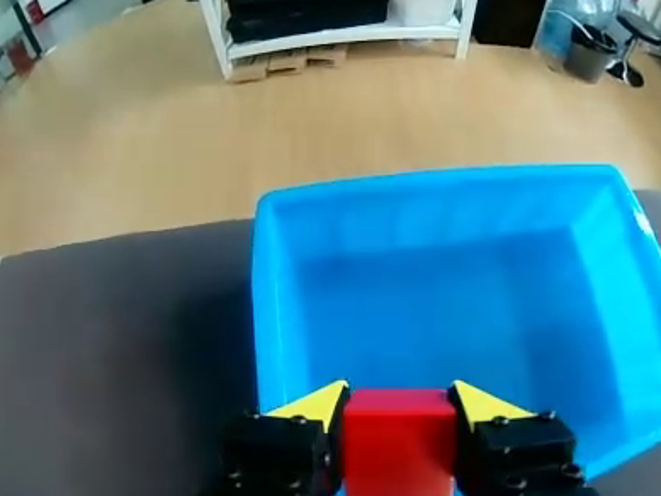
1. Distance of the surface at (636, 123) relative to the surface at (150, 68) (cm)?
263.1
2. Answer this for the image: the surface at (457, 136) closer to the camera than the surface at (337, 406)? Write 1 for yes and 0 for no.
0
3. How far away from the viewer does the surface at (636, 123) sit (cm)?
119.2
4. Find the real distance, not the image one, between the surface at (298, 276) and the surface at (274, 213). Give it in cm.
6.0
5. Can you tell me whether the surface at (298, 276) or the surface at (396, 89) is closer to the camera?
surface at (298, 276)
